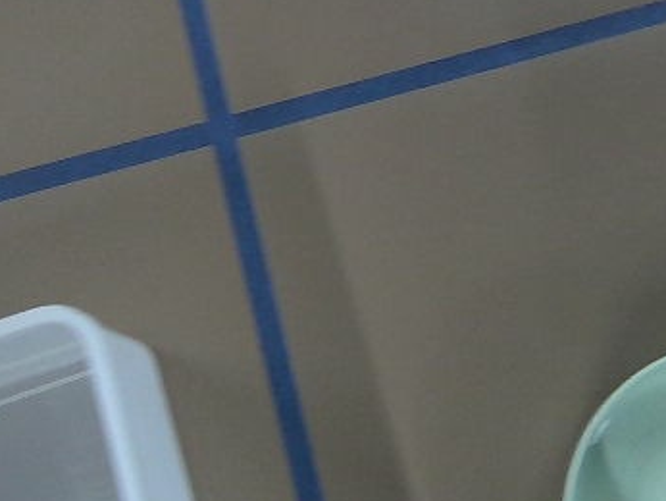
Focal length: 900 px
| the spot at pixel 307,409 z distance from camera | 34.5 cm |
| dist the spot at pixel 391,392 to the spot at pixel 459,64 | 13.2 cm |
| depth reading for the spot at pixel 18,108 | 35.1 cm |
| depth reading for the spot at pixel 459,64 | 35.5 cm |
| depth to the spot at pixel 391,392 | 34.6 cm |
